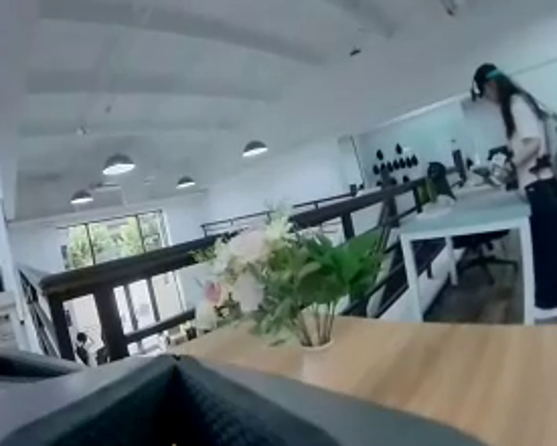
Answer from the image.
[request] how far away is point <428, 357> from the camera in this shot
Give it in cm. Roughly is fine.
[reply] approximately 54 centimetres
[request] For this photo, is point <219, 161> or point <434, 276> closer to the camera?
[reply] point <434, 276>
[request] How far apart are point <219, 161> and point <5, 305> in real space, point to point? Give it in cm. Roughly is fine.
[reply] approximately 522 centimetres
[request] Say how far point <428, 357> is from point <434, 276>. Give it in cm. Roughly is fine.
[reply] approximately 268 centimetres
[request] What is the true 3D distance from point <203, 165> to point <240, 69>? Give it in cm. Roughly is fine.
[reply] approximately 215 centimetres
